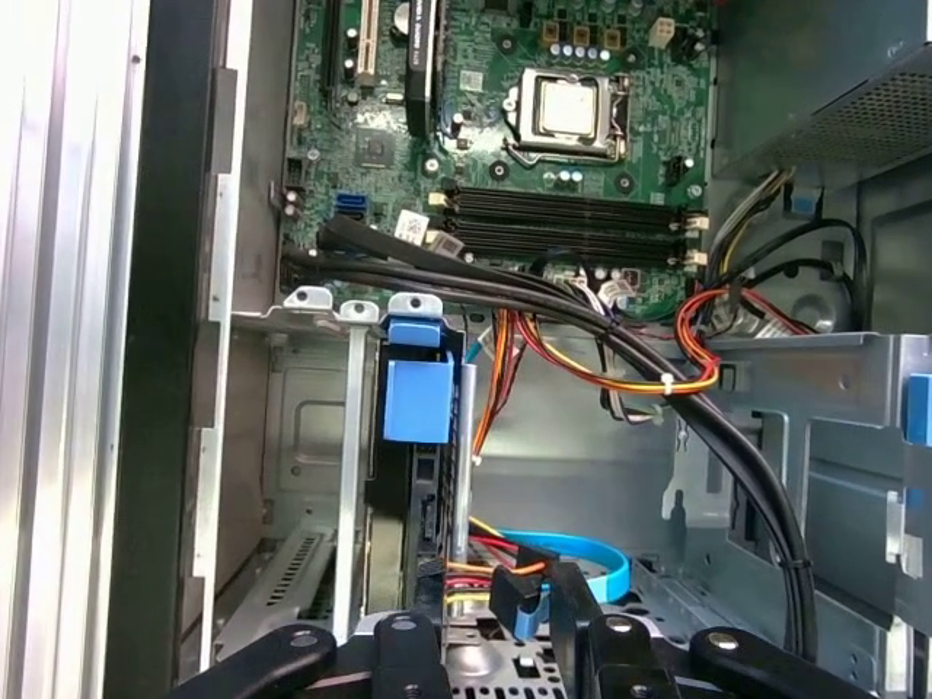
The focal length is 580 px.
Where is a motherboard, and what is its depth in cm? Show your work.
Position in the image: (506, 134)
Opposite edges: (289, 138), (705, 159)
Apparent span = sqrt((705 - 289)^2 + (159 - 138)^2) = 417 px
Real span: about 24.4 cm
Depth = focal length * real span / apparent span = 580 * 24.4 / 417 = 33.9 cm
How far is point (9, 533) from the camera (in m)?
0.321
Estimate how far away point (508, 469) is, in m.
0.347
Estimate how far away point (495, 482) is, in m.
0.346
